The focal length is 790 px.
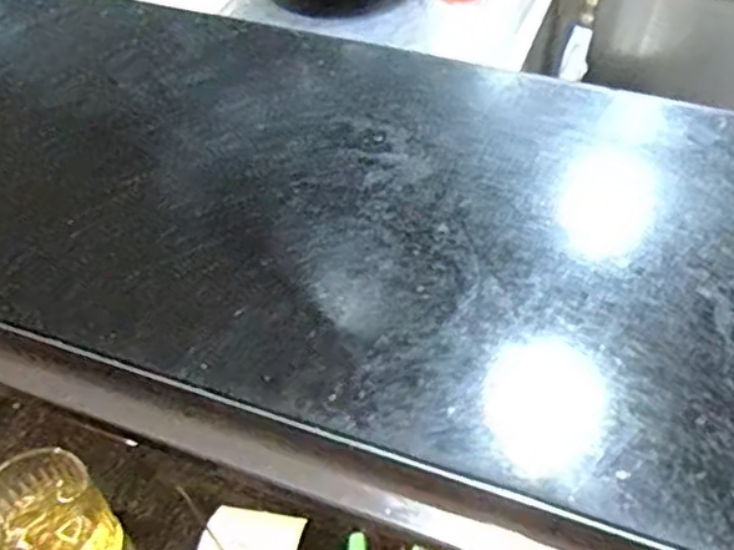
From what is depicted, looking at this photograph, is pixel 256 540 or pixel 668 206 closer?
pixel 668 206

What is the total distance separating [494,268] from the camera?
40.9 cm

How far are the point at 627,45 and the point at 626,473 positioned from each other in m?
1.200

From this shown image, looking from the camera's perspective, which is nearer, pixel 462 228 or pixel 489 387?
pixel 489 387

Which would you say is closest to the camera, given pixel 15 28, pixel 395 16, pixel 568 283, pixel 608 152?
pixel 568 283

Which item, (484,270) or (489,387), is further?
(484,270)

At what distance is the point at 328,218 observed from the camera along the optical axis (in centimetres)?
43.8

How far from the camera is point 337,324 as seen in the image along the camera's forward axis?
0.389 m

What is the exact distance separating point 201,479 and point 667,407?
0.450 meters

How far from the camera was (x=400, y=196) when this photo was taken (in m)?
0.448

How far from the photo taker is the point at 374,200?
0.447 metres

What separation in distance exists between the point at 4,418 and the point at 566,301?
54.9 centimetres

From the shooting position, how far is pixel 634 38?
4.474 feet

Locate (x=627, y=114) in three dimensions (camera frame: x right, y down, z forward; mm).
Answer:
(160, -99, 481)

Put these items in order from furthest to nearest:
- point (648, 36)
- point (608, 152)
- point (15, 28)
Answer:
point (648, 36), point (15, 28), point (608, 152)

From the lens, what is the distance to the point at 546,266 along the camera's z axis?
408mm

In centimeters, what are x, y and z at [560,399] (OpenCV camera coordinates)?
(8.8, 5.6, 35.7)

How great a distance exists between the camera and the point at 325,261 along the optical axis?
418mm

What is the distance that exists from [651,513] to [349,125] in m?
0.287

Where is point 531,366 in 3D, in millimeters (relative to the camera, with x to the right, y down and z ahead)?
(77, 42, 368)

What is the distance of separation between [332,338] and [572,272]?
0.128m

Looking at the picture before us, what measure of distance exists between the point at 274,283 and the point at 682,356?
7.98 inches

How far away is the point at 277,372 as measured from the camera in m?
0.374
